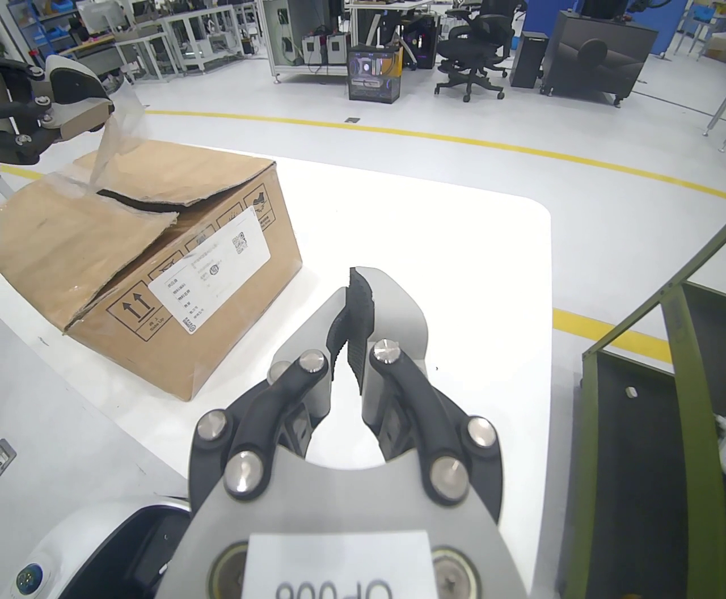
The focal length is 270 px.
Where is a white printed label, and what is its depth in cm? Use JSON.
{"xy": [193, 290], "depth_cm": 26.3}
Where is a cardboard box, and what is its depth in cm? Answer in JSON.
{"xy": [157, 271], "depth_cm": 22.6}
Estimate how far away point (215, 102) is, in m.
2.83
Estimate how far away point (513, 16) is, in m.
2.12
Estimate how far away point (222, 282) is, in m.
0.29
